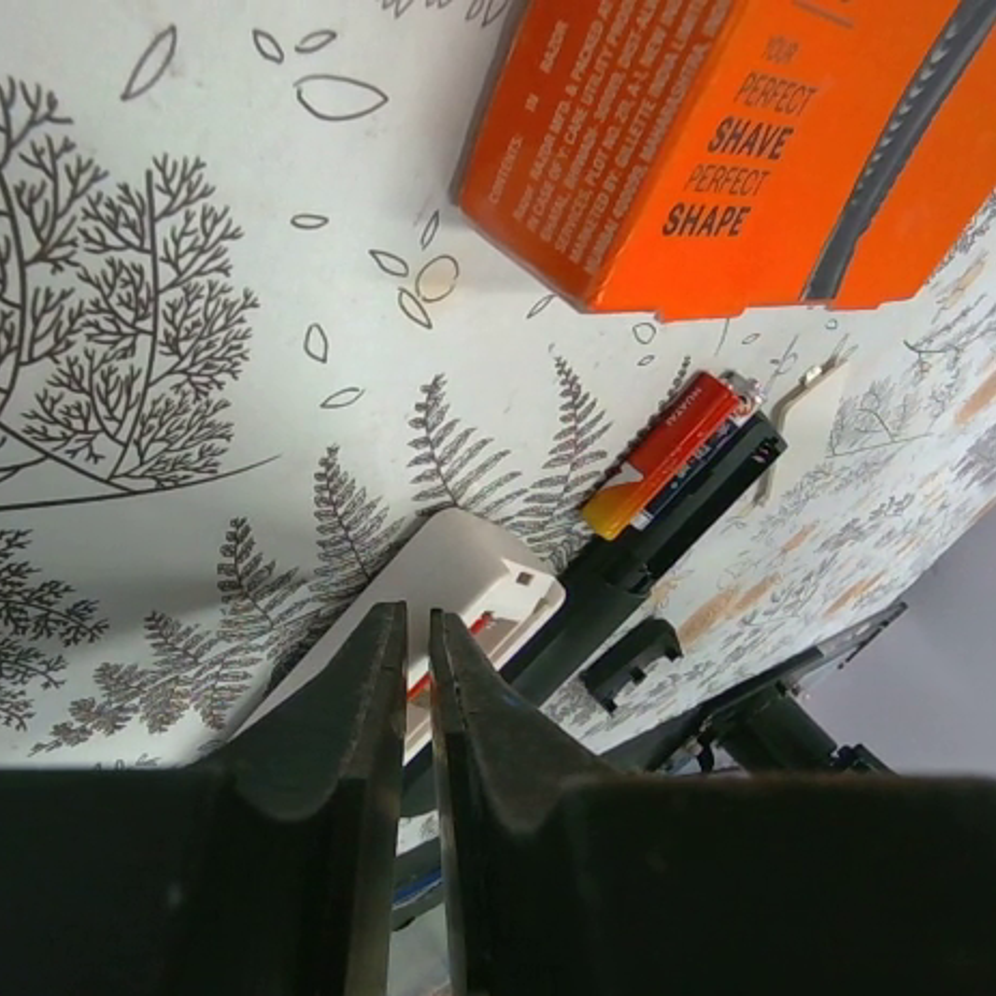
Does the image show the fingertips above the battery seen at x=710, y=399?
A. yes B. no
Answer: B.
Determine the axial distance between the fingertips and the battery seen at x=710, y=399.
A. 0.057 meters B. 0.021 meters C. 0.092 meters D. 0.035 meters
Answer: A.
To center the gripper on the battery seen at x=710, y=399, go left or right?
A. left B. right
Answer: B.
